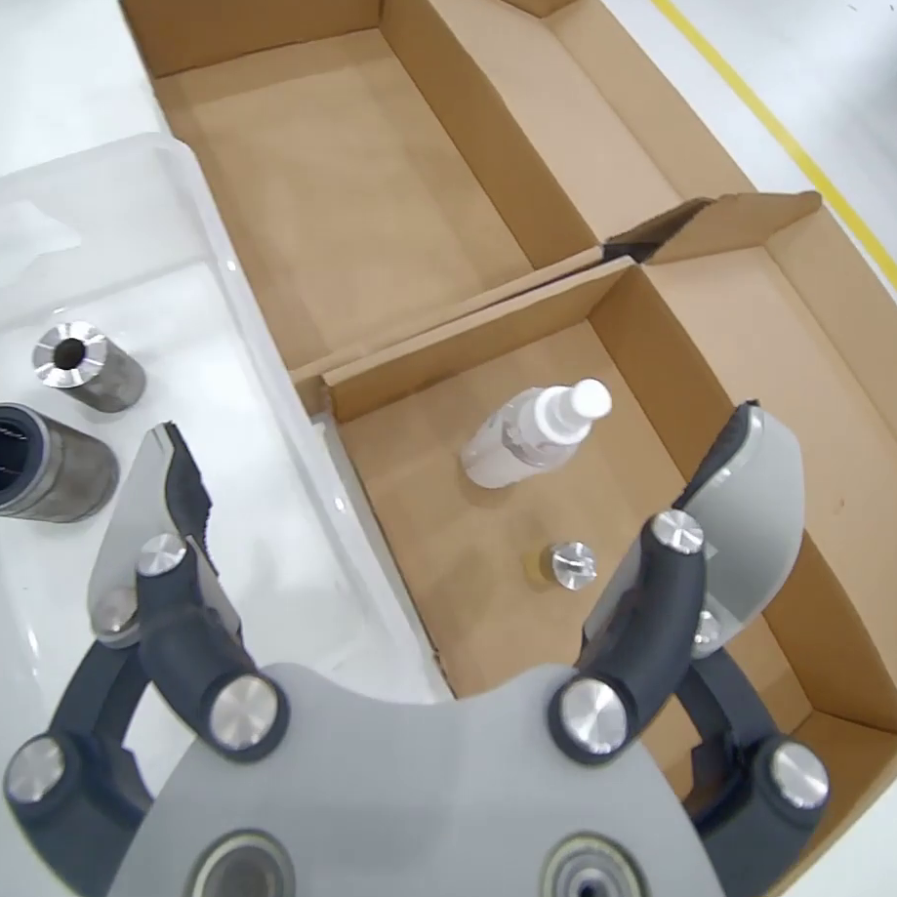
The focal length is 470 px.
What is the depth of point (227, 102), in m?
0.362
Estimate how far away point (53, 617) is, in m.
0.244
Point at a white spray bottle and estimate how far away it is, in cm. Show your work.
Location: (528, 436)
Edge pixels: (511, 399), (562, 465)
Apparent size = √((562 − 511)² + (465 − 399)²) = 83 px
Actual size ≈ 3.8 cm
Distance = focal length × actual size ÷ apparent size = 470 × 3.8 ÷ 83 = 21.5 cm
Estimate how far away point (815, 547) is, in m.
0.249
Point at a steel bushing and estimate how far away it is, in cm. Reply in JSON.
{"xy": [87, 367], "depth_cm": 24.1}
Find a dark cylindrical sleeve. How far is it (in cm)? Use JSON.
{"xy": [28, 472], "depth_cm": 20.4}
